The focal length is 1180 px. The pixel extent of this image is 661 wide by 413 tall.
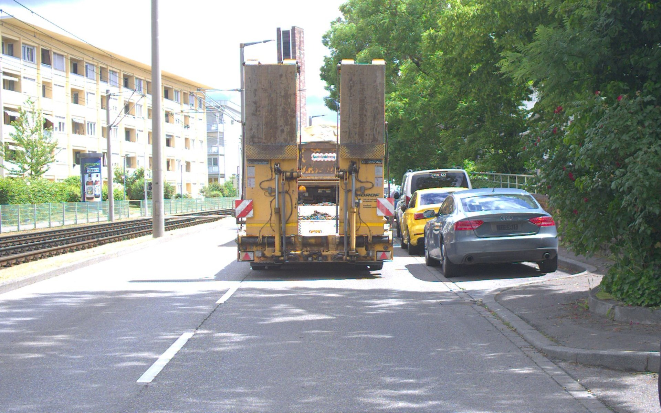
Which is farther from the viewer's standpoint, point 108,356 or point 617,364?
point 108,356

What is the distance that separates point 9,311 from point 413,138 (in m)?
26.6

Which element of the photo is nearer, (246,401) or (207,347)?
(246,401)

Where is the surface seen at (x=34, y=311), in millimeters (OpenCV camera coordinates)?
(-3563, 1314, 14295)

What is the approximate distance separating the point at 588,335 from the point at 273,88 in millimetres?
8479

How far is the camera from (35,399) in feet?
27.4

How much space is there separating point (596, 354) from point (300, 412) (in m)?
3.06

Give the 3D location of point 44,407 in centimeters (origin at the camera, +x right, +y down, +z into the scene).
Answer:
(-195, 140, 809)

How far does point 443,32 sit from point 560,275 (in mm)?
22466

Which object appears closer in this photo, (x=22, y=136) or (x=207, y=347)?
(x=207, y=347)

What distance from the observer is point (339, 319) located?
1338 centimetres

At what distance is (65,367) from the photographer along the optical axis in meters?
9.83

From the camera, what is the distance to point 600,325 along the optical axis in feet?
38.6

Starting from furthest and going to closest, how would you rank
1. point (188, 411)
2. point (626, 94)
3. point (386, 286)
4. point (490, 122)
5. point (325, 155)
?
point (490, 122)
point (325, 155)
point (386, 286)
point (626, 94)
point (188, 411)

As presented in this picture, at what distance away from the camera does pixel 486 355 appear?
10.6 metres

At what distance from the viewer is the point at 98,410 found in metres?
7.94

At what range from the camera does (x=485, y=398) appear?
28.1ft

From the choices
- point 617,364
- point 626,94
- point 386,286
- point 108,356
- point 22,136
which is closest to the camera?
point 617,364

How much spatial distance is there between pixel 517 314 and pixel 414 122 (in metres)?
26.8

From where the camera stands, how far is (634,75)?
12.3 metres

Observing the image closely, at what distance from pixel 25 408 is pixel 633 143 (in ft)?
19.5

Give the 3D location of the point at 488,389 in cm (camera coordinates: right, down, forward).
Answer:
(119, 139, 878)

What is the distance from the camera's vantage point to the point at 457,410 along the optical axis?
26.5 ft
